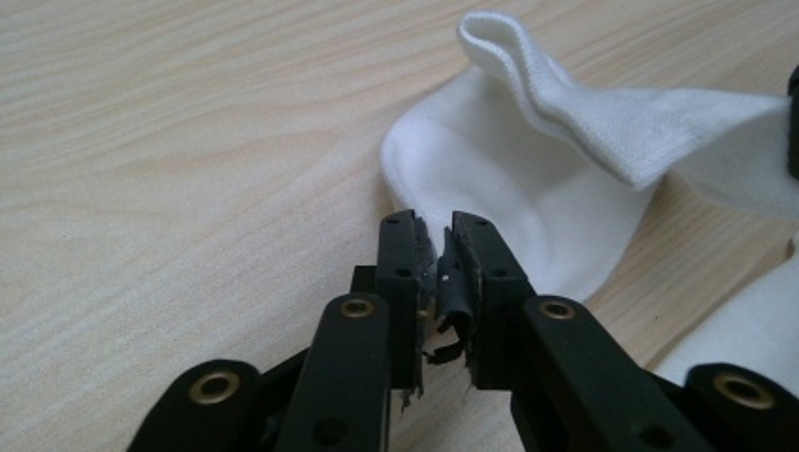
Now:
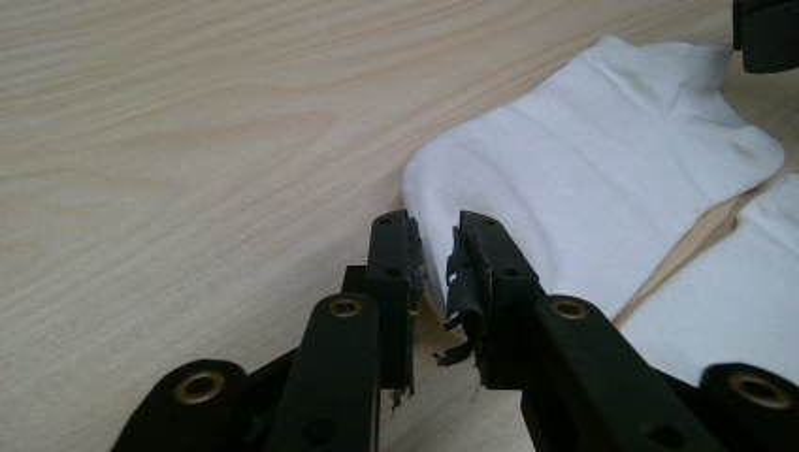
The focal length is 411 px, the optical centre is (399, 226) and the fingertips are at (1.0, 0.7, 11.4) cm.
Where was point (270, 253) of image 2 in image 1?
[264, 289]
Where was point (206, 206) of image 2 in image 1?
[199, 237]
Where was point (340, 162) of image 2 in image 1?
[341, 186]
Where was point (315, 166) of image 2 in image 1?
[315, 191]
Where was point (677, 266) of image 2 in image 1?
[721, 297]
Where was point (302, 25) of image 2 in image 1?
[305, 36]
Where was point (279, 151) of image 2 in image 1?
[278, 175]
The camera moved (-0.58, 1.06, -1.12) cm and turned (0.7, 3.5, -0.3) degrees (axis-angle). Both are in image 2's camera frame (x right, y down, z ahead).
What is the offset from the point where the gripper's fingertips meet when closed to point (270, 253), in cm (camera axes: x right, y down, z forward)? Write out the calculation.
In image 1: (264, 289)
Lens distortion: small
Corrected for the turn = (264, 289) rotated by (-0.7, -3.5, 0.3) degrees = (235, 295)
Disparity in y = 295 − 253 = 42 px
Pixels from centre = 295 − 226 = 69 px
Depth = (focal length × move down − pixels from centre × move ahead) / disparity = (411 × 1.06 − 69 × (-1.12)) / 42 = (435.66 − (-77.28)) / 42 = 512.94 / 42 = 12.2 cm
Right of the camera = (x − centre x) × depth / focal length = (270 − 399) × 12.2 / 411 = -3.8 cm
Down from the camera = (y − centre y) × depth / focal length = (253 − 226) × 12.2 / 411 = 0.8 cm
From the fingertips = (right, down, depth) − fingertips = (-3.8, 0.8, 12.2) − (1.0, 0.7, 11.4) = (-4.8, 0.1, 0.8) cm
Would the fingertips close on that exact spot? maybe
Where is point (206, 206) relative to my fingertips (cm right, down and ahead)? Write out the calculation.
In image 1: (199, 237)
Lens distortion: small
Corrected for the turn = (199, 237) rotated by (-0.7, -3.5, 0.3) degrees = (167, 241)
Disparity in x = 167 − 206 = -39 px
Pixels from centre = 167 − 399 = -232 px
Depth = (focal length × move right − pixels from centre × move ahead) / disparity = (411 × (-0.58) − (-232) × (-1.12)) / (-39) = (-238.38 − 259.84) / (-39) = -498.22 / (-39) = 12.8 cm
Right of the camera = (x − centre x) × depth / focal length = (206 − 399) × 12.8 / 411 = -6.0 cm
Down from the camera = (y − centre y) × depth / focal length = (206 − 226) × 12.8 / 411 = -0.6 cm
From the fingertips = (right, down, depth) − fingertips = (-6.0, -0.6, 12.8) − (1.0, 0.7, 11.4) = (-7.0, -1.3, 1.4) cm
Would the fingertips close on that exact spot? no
